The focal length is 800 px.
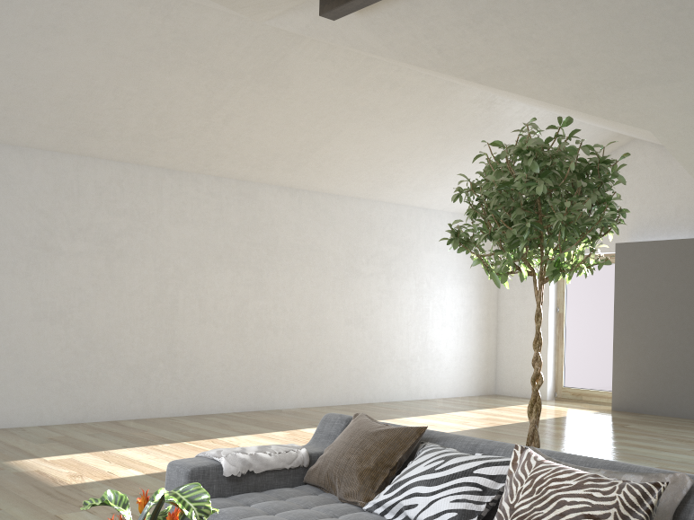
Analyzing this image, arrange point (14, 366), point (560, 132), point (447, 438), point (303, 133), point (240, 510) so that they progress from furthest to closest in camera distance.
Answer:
1. point (560, 132)
2. point (303, 133)
3. point (14, 366)
4. point (447, 438)
5. point (240, 510)

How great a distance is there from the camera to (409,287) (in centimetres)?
1132

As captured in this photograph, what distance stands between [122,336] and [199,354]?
0.94 m

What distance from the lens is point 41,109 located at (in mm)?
7565

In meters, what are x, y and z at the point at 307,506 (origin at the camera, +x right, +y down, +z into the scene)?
(-0.16, 0.98, 3.11)

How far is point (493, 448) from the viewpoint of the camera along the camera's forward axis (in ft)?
9.86

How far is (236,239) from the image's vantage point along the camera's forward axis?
9.56m

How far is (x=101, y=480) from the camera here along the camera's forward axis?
17.7 feet

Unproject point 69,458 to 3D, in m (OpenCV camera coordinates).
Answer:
(-2.18, 1.56, 6.23)

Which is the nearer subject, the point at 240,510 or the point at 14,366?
the point at 240,510

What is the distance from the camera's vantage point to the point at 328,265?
1041 centimetres

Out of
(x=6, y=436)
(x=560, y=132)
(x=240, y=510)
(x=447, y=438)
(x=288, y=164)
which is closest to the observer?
(x=240, y=510)

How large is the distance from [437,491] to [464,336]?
368 inches

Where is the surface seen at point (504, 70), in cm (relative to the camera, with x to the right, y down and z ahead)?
(128, -153, 656)

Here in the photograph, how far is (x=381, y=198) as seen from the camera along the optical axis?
10967 mm

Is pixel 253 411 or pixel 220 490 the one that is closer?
pixel 220 490

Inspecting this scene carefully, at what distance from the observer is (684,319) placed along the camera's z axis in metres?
9.79

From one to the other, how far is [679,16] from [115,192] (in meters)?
5.77

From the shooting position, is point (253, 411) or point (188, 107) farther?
point (253, 411)

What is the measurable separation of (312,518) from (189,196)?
6.71 meters

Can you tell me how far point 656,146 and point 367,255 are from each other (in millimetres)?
4110

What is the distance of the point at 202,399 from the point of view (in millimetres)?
9165

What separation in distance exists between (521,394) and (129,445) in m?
6.89
